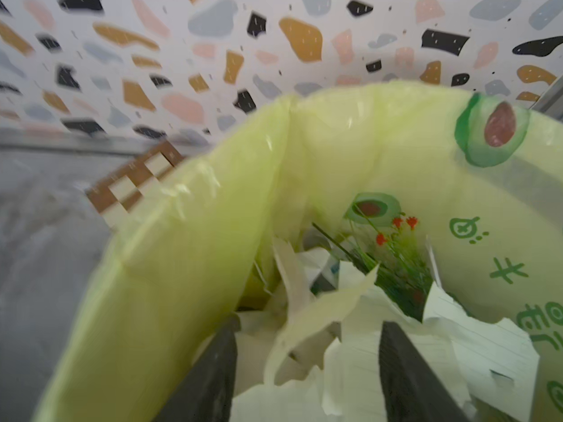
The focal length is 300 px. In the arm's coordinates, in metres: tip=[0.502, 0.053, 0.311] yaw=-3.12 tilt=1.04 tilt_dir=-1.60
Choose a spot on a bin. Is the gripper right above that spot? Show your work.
Bin: pixel (184, 227)
Where the gripper would land: (299, 355)
Error right in the picture ~ -0.050 m
Error up in the picture ~ 0.035 m
Picture right, in the arm's axes = (cos(yaw), sin(yaw)) = (cos(-3.12), sin(-3.12)) = (-1.000, -0.022)
Picture up, in the arm's axes = (-sin(yaw), cos(yaw)) = (0.022, -1.000)
Move = error right * picture right + error up * picture up = -0.050 * (-1.000, -0.022) + 0.035 * (0.022, -1.000) = (0.051, -0.034) m
Target = tip + move = (0.502, 0.053) + (0.051, -0.034) = (0.553, 0.019) m
Length of the move = sqrt(0.051**2 + (-0.034)**2) = 0.061 m
Lined up (within 0.02 m)? 0.061 >= 0.02, so no
